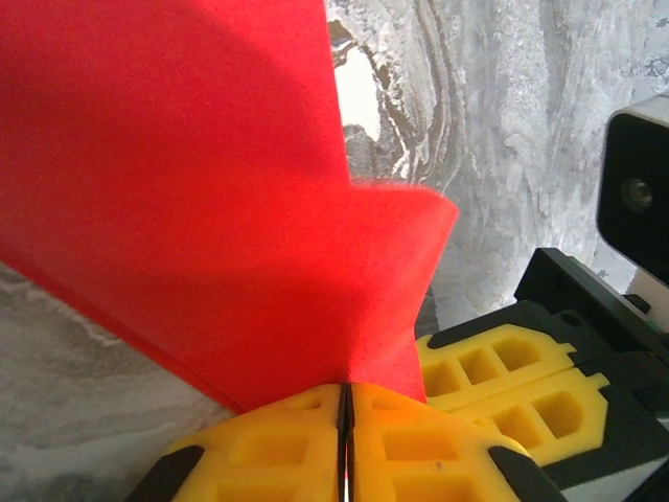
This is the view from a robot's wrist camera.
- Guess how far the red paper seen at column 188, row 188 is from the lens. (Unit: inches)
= 2.3
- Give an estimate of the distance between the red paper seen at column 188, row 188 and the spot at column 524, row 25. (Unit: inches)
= 6.5
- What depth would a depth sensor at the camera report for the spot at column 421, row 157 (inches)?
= 4.7
